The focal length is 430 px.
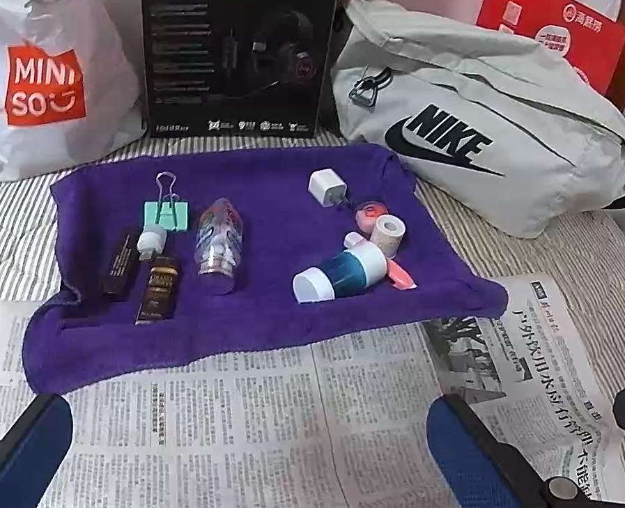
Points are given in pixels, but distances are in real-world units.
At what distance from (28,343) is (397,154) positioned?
405 mm

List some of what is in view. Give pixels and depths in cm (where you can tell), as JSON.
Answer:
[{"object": "grey Nike bag", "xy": [486, 118], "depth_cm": 42.3}, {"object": "black headset box", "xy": [239, 44], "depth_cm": 42.9}, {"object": "tape roll", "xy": [390, 235], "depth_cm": 38.1}, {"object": "white charger", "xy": [326, 186], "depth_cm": 42.6}, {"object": "clear patterned bottle", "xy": [220, 244]}, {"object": "white Miniso bag", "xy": [26, 69], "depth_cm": 31.5}]

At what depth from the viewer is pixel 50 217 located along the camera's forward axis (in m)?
0.380

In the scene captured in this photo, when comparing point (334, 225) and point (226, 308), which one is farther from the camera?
point (334, 225)

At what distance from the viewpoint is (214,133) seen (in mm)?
509

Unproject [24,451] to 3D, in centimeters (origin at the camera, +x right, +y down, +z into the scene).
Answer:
(-5.9, 4.2, 6.7)

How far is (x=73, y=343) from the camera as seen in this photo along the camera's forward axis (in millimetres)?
254

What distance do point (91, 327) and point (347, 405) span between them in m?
0.192

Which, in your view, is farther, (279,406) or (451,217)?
(451,217)

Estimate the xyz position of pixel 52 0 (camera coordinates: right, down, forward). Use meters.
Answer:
(-0.210, -0.222, 0.266)

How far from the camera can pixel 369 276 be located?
1.141 ft

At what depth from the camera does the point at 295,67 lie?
1.523 feet

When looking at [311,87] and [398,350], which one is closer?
[398,350]

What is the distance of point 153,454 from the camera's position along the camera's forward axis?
0.803 ft

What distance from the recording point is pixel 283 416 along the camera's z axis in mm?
283

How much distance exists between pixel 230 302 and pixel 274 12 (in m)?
0.310

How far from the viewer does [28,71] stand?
31.6cm

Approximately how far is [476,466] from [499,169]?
1.342 feet
